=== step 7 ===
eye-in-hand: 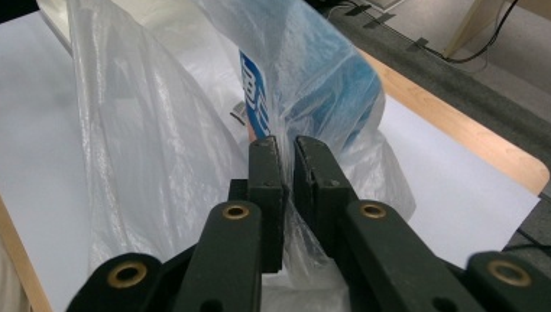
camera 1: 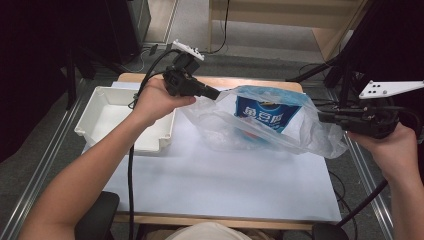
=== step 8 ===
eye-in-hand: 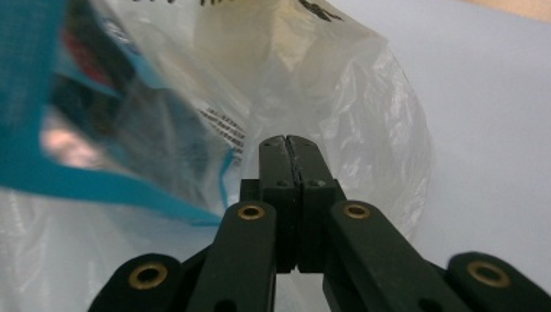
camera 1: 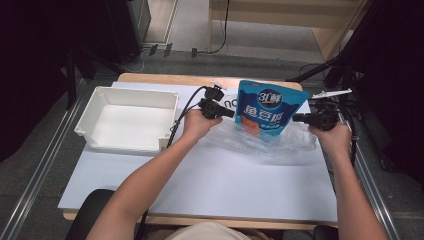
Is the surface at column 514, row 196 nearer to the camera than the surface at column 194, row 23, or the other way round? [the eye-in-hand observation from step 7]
The surface at column 514, row 196
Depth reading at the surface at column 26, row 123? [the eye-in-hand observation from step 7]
0.437m
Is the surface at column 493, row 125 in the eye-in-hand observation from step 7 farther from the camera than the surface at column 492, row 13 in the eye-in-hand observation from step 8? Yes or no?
Yes
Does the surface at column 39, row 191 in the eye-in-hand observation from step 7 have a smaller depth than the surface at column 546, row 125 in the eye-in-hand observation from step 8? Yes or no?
No
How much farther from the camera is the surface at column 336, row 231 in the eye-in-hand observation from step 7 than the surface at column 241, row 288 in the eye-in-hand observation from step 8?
0.027m
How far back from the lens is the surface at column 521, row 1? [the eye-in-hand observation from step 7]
1.214m
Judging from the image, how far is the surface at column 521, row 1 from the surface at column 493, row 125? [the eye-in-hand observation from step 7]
0.474m
